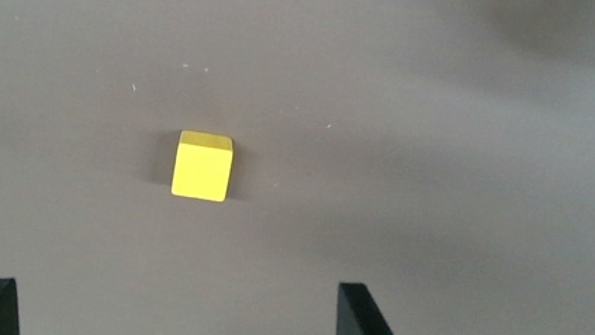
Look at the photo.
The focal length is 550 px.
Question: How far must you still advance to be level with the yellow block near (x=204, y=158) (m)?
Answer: 0.320 m

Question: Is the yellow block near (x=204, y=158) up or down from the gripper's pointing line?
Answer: down

